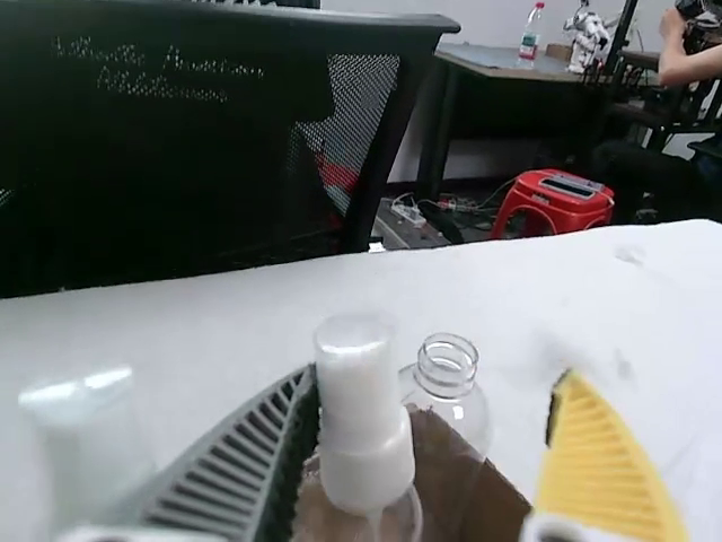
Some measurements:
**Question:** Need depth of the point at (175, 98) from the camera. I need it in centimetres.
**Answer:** 40.1 centimetres.

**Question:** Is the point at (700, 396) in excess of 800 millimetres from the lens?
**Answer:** No.

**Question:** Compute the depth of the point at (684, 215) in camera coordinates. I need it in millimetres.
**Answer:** 1520 millimetres.

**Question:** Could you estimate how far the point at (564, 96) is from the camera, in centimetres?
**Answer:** 204.5 centimetres.

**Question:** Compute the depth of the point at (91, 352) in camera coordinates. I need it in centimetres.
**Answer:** 29.8 centimetres.

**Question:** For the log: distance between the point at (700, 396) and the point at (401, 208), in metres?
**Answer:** 1.939 metres.

